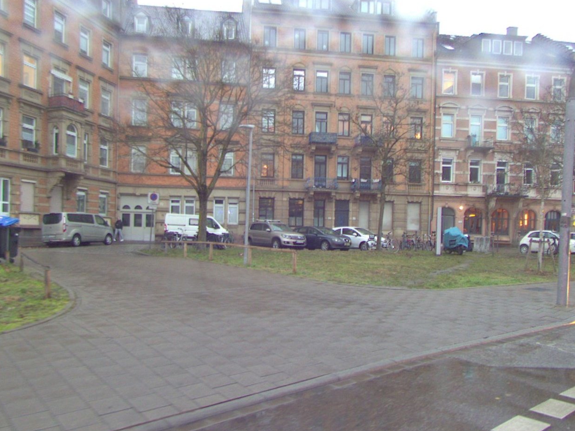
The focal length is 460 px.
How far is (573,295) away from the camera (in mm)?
11389

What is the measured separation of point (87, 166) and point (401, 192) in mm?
25222

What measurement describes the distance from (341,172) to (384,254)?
17646mm

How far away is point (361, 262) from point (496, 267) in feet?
16.4

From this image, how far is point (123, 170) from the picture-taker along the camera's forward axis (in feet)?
118

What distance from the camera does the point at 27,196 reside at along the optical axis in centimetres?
2770

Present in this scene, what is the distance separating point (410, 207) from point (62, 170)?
27.6 metres

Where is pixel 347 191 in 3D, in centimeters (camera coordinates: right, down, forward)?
(495, -193, 3929)

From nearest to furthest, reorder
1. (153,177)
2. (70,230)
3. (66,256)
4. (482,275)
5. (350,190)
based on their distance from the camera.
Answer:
(482,275)
(66,256)
(70,230)
(153,177)
(350,190)

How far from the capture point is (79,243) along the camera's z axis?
26201mm

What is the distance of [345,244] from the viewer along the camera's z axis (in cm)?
2549

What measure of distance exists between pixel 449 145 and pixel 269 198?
1594 centimetres

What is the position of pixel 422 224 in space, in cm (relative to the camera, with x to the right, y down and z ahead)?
(1153, 73, 4078)

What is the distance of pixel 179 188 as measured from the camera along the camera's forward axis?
120 feet

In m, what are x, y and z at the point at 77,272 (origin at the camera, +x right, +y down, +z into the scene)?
(-5.89, 1.53, 12.54)

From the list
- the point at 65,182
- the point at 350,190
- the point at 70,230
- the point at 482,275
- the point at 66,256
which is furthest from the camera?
the point at 350,190

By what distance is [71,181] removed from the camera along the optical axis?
99.9ft

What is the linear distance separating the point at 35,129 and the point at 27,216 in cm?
525

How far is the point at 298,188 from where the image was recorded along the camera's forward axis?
126ft

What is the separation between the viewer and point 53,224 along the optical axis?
25.3m

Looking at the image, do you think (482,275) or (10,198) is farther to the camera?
(10,198)

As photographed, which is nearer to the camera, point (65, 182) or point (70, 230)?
point (70, 230)

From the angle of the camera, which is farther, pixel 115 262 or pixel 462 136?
pixel 462 136
